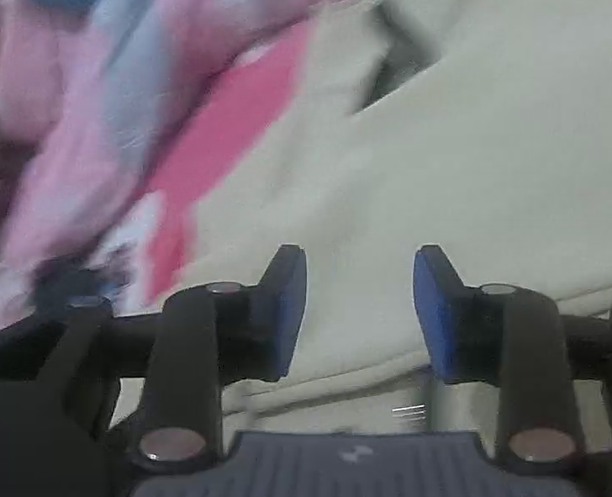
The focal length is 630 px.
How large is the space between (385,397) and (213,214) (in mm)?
231

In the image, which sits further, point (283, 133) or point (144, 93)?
point (144, 93)

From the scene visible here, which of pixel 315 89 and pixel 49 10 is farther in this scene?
pixel 49 10

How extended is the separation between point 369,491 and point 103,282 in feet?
2.126

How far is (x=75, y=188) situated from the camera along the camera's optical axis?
70.5cm

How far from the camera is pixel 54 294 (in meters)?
0.690

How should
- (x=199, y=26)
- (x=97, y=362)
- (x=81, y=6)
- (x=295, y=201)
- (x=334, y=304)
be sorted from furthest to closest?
1. (x=81, y=6)
2. (x=199, y=26)
3. (x=295, y=201)
4. (x=334, y=304)
5. (x=97, y=362)

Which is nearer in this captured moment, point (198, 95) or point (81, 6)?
point (198, 95)

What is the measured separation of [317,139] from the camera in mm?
366

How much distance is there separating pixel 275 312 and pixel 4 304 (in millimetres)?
786

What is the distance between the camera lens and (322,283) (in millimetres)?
302

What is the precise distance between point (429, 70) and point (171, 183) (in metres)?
0.379

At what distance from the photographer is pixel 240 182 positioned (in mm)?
423

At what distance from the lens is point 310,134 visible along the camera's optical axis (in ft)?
1.236

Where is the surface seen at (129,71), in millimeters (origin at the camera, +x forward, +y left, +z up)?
(662, 200, 191)

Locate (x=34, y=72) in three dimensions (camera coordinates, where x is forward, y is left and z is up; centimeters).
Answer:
(90.2, 43.6, 26.0)

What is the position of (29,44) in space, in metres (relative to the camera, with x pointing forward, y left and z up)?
(0.887, 0.444, 0.302)

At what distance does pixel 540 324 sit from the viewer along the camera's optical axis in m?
0.089

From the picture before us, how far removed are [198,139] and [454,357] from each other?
0.550 meters

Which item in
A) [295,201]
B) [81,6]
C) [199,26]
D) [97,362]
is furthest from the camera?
[81,6]

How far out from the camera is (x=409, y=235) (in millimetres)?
264

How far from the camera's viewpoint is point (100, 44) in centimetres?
73.3

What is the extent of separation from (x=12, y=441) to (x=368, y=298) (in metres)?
0.218
